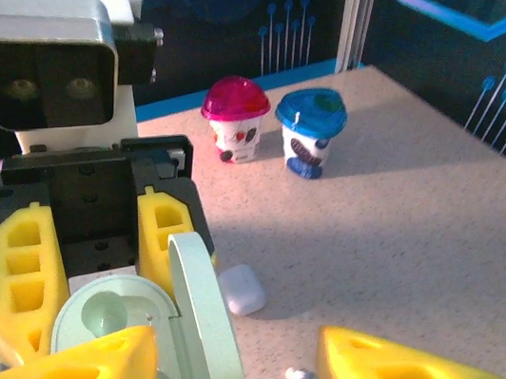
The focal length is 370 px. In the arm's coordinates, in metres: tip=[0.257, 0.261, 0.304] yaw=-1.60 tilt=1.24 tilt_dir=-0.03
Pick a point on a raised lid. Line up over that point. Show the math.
Raised lid: pixel (210, 327)
Spot straight below the gripper: (236, 345)
Offset right in the picture ≈ -0.006 m
Offset up in the picture ≈ 0.002 m
Picture right, in the arm's axes = (cos(yaw), sin(yaw)) = (cos(-1.60), sin(-1.60)) = (-0.029, -1.000)
Picture up, in the arm's axes = (-sin(yaw), cos(yaw)) = (1.000, -0.029)
Move = offset right × picture right + offset up × picture up = -0.006 × (-0.029, -1.000) + 0.002 × (1.000, -0.029) = (0.002, 0.006) m
New position = tip + move = (0.257, 0.261) + (0.002, 0.006) = (0.259, 0.267) m
Length of the move = √(0.002² + 0.006²) = 0.006 m
Lined up before moving (within 0.02 m)? 0.006 < 0.02, so yes
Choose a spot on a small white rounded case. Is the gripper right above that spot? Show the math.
Small white rounded case: pixel (242, 289)
Spot straight below the gripper: (236, 345)
Offset right in the picture ≈ 0.004 m
Offset up in the picture ≈ 0.187 m
Picture right, in the arm's axes = (cos(yaw), sin(yaw)) = (cos(-1.60), sin(-1.60)) = (-0.029, -1.000)
Picture up, in the arm's axes = (-sin(yaw), cos(yaw)) = (1.000, -0.029)
Move = offset right × picture right + offset up × picture up = 0.004 × (-0.029, -1.000) + 0.187 × (1.000, -0.029) = (0.187, -0.009) m
New position = tip + move = (0.257, 0.261) + (0.187, -0.009) = (0.444, 0.252) m
Length of the move = √(0.187² + (-0.009)²) = 0.187 m
Lined up (within 0.02 m)? 0.187 ≥ 0.02, so no
